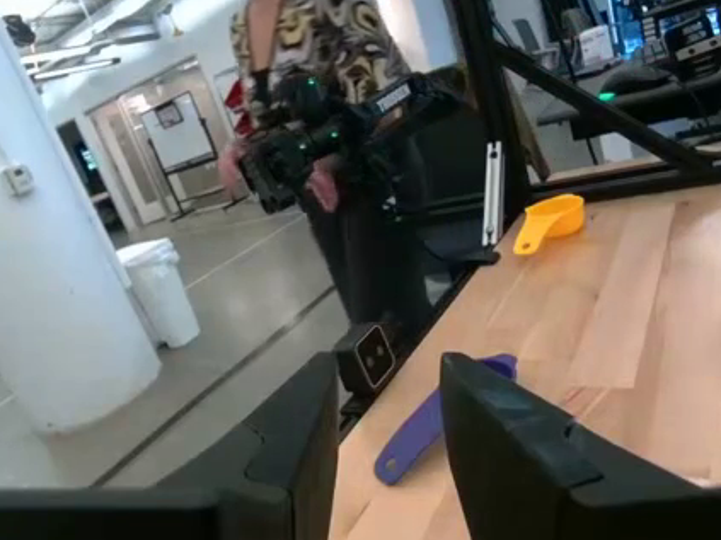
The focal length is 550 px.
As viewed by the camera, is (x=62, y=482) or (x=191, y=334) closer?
(x=62, y=482)

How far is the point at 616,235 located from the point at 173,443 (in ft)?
6.718

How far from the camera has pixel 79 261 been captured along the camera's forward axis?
2.583m

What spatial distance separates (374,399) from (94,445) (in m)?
2.386

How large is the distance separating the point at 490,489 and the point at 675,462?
11.34 inches

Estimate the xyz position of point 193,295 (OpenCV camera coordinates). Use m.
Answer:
(-1.279, 0.197, 4.182)

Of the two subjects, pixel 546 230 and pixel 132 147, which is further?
pixel 132 147

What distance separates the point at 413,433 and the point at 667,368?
0.181m

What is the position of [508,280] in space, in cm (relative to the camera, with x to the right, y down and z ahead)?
(15.9, 1.1, 60.4)

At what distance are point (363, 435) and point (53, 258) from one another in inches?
98.37

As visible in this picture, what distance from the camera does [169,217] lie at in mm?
5970

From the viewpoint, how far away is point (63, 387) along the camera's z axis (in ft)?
8.446

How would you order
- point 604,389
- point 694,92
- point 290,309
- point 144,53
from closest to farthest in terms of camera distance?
point 604,389, point 694,92, point 290,309, point 144,53

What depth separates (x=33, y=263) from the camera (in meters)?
2.421

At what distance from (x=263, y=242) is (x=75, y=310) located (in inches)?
102.79

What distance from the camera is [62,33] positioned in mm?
5299

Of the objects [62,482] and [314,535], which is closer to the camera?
[314,535]

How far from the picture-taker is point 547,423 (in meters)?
0.076

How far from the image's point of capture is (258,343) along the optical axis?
2939 millimetres

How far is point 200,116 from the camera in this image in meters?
5.851

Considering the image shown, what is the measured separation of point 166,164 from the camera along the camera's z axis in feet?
19.267

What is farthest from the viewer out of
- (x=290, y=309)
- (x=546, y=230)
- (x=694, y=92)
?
(x=290, y=309)

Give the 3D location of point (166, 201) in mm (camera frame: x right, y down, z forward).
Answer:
(-2113, -737, 5942)
